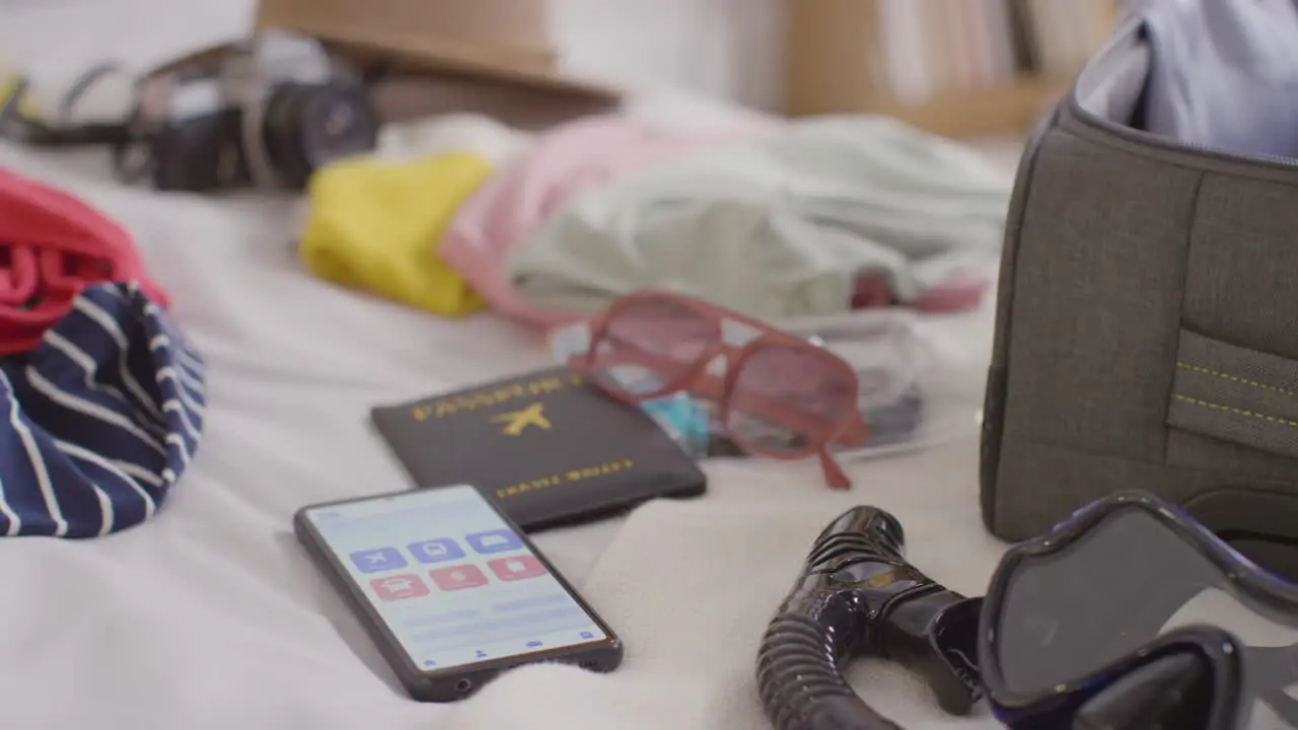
Depth estimate for the smartphone, please. Answer: 1039 mm
The red sunglasses is how far from the camera? Answer: 1206 mm
How far does the black phone case lie from the point of view of this shot? Answer: 983 mm
Estimate how far the red sunglasses at x=728, y=374 lies from the black phone case at x=449, y=675 in the physical scene. Answer: 285 mm
Nearer to camera: the spot at x=402, y=47, or the spot at x=1058, y=499? Answer: the spot at x=1058, y=499
What is the Euclidean distance between the spot at x=117, y=543 and the smartphone at x=452, y=588? Answer: 164 mm
What's the camera depth reading for the spot at x=583, y=545? Answer: 1108 mm
How far away from the viewer does the spot at x=117, y=543 sit? Answer: 1080 mm
